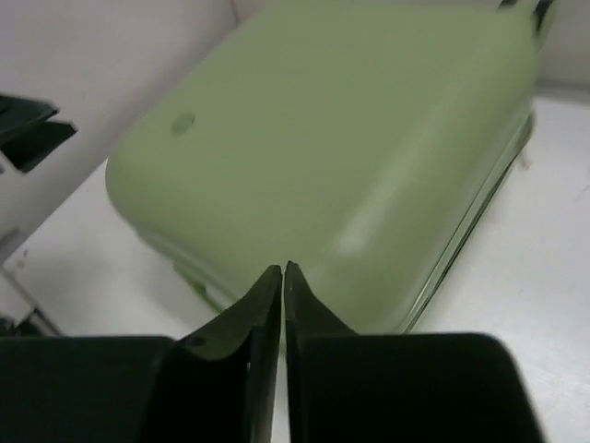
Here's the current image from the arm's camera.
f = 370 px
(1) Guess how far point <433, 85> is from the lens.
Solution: 0.304 m
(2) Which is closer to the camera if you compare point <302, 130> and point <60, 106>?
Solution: Point <302, 130>
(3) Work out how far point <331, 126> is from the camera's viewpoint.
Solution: 0.311 m
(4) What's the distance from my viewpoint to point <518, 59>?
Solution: 0.310 m
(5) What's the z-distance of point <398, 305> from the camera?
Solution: 0.271 m
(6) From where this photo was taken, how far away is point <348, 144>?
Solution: 0.296 m
